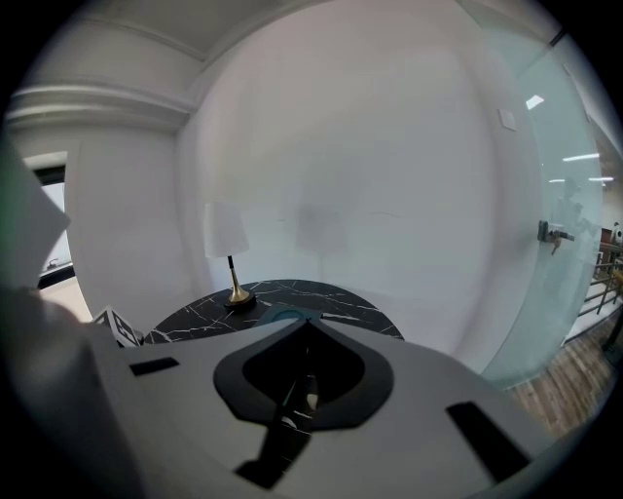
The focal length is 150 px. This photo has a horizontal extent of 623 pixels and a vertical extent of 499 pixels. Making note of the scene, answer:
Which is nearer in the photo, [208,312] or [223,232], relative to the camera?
[223,232]

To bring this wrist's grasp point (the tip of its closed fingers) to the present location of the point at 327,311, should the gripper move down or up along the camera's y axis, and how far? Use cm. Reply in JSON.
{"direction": "down", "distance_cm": 16.0}

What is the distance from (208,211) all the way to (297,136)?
1.565 ft

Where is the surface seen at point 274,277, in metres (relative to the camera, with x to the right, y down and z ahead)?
(-0.196, 0.162, 0.775)

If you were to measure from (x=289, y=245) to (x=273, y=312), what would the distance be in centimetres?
37.0

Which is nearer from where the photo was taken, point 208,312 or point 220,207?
point 220,207

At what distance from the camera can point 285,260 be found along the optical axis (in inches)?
28.37

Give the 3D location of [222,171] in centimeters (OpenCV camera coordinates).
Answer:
(-54.8, -47.1, 77.0)

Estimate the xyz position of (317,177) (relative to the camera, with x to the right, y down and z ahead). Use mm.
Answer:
(27, -283, 566)

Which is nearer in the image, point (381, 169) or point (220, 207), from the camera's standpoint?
point (220, 207)

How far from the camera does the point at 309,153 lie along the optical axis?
0.554 metres

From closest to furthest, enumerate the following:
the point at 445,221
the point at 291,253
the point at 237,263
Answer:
the point at 445,221, the point at 291,253, the point at 237,263

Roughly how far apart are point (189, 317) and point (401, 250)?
835 millimetres

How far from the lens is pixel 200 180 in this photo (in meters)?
0.886

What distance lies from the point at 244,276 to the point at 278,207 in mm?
505

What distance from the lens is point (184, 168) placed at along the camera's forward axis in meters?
0.965

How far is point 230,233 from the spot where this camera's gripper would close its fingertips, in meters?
0.428

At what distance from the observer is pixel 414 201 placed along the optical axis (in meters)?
0.449

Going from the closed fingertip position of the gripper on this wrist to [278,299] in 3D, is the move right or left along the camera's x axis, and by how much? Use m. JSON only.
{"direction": "left", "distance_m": 0.120}

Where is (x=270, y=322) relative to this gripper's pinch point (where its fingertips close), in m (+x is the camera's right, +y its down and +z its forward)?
(-0.094, 0.131, 0.225)

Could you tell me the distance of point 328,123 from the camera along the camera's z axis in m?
0.491

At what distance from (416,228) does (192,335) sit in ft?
2.731

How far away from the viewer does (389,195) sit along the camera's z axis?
479 millimetres

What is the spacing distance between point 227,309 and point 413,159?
0.875 m

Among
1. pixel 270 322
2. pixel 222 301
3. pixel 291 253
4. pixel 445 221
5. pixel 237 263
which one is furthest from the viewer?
pixel 237 263

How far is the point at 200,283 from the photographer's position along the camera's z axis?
4.005 ft

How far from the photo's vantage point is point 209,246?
1.375 ft
